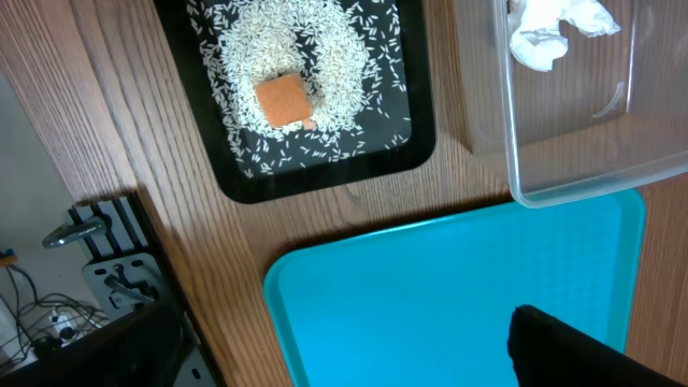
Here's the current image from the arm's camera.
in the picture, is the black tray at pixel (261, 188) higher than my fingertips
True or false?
True

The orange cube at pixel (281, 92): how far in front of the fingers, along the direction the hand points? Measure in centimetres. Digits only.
21.6

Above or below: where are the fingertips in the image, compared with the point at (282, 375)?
Above

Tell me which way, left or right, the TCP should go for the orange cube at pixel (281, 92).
left

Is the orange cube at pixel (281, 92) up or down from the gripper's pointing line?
up

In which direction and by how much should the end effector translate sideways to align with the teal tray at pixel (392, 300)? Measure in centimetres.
5.4 right

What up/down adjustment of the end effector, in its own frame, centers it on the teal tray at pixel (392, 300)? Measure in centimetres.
20.9 down

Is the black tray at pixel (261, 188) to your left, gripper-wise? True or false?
True

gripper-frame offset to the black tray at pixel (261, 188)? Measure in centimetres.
7.7 left / 6.6 down / 22.3 forward

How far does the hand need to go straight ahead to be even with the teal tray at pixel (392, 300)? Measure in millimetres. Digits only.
231

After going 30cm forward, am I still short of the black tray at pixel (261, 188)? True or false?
False

